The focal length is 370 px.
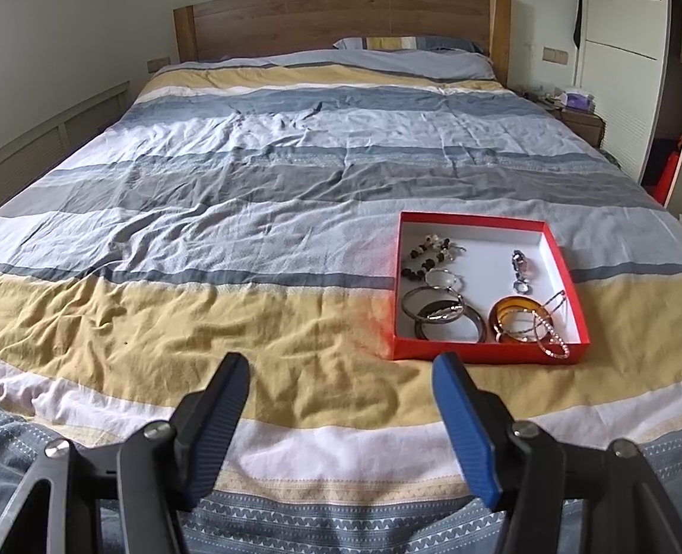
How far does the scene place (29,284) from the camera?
431mm

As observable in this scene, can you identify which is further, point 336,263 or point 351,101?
point 351,101

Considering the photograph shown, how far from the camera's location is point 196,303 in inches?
15.88

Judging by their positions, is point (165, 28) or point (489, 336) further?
point (165, 28)

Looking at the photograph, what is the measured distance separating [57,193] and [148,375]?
0.707m

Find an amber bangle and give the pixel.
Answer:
[515,316]

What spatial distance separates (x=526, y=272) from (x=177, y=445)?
44.7cm

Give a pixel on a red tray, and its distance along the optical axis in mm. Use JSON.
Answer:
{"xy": [480, 263], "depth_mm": 441}

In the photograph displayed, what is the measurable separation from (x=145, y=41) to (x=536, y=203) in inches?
90.36

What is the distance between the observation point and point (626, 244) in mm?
439

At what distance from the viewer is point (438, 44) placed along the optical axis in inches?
59.26

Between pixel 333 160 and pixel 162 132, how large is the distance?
0.645m

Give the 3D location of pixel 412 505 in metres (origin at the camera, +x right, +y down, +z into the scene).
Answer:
(0.052, 0.169, 0.227)

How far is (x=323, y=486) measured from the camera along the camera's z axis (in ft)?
0.803

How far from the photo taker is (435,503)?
227 mm

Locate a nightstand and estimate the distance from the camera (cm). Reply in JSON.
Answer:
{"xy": [577, 115], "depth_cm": 143.6}

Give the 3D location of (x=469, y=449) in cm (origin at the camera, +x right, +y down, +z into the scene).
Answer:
(3.2, 4.3, 8.0)

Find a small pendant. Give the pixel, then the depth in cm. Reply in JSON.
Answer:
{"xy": [520, 269], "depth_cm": 41.8}

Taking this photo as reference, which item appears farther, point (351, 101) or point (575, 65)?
point (575, 65)

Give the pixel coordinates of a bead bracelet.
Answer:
[430,252]

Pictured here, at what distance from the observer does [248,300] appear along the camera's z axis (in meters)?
0.404

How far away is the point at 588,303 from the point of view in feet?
1.204
